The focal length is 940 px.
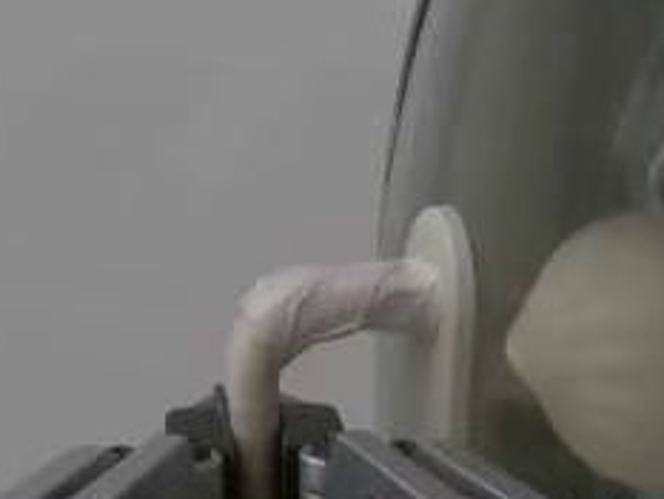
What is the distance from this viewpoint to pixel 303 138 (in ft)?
1.584

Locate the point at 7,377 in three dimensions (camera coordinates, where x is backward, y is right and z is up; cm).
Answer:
(-46.0, -16.4, -6.5)

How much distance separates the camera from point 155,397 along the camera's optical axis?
48.2 cm

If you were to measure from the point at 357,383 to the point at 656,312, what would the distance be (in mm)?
279

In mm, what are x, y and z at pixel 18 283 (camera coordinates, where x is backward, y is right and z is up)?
(-455, -157, -17)

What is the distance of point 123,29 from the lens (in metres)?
0.450

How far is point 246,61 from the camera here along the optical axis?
469 mm

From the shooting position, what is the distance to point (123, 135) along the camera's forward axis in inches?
18.04

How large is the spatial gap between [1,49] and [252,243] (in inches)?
6.25

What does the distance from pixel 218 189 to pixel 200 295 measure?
0.055m

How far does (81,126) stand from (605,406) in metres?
0.292

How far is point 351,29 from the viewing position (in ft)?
1.580

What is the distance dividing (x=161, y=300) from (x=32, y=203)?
8.1cm

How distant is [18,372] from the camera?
18.16 inches

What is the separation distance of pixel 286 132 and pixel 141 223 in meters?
0.087

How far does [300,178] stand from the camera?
485 mm

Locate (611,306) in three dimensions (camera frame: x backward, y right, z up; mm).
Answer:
(-259, 72, -14)

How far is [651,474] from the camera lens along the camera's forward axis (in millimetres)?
263
